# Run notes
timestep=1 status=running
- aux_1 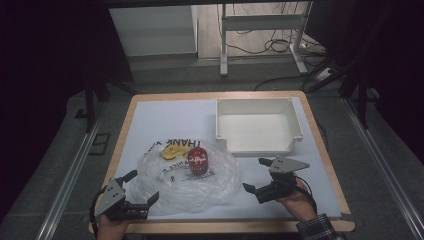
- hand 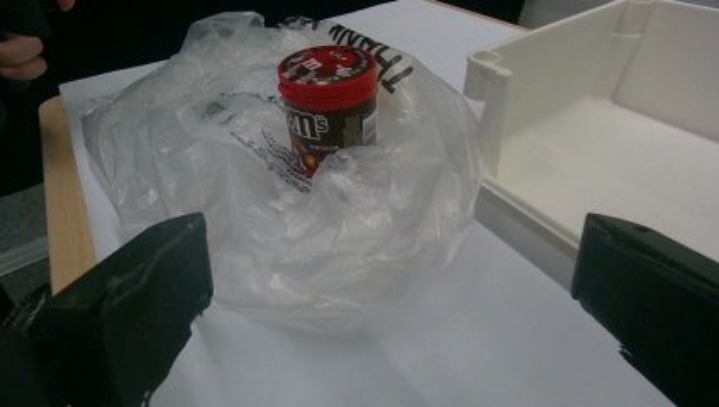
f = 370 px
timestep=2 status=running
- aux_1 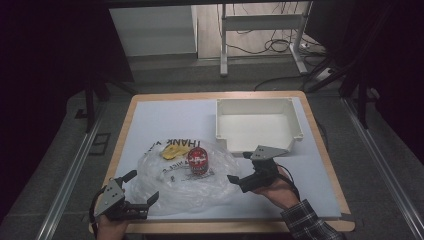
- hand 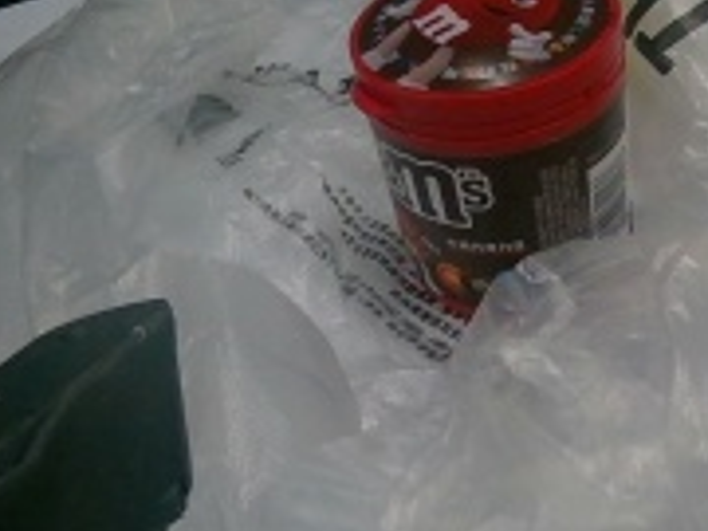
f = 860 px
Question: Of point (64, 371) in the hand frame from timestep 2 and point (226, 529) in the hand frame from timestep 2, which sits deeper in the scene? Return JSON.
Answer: {"result": "point (226, 529) in the hand frame from timestep 2"}

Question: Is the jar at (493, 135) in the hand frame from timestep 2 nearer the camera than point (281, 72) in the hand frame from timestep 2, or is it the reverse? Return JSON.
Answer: {"result": "jar at (493, 135) in the hand frame from timestep 2"}

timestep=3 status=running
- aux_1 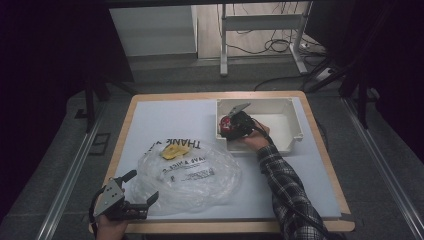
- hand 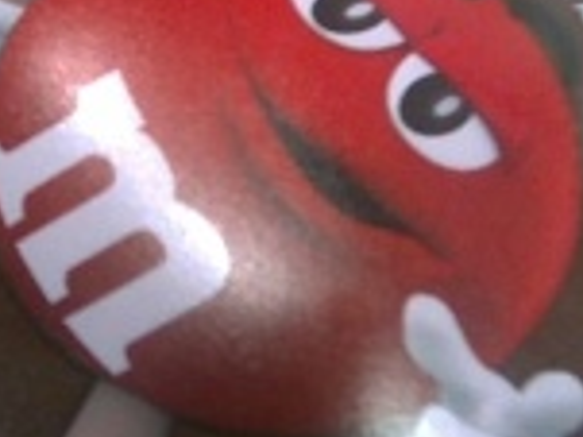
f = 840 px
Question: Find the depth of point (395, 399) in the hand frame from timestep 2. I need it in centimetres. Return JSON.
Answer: {"result_cm": 20.6}

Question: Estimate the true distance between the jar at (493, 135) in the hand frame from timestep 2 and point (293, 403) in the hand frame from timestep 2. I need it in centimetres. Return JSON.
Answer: {"result_cm": 7.0}

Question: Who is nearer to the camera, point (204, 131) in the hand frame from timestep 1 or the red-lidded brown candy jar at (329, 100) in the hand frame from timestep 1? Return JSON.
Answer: {"result": "red-lidded brown candy jar at (329, 100) in the hand frame from timestep 1"}

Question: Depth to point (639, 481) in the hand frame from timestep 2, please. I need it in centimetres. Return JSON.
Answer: {"result_cm": 15.6}

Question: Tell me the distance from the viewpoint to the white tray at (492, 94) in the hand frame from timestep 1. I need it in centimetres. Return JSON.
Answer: {"result_cm": 20.7}

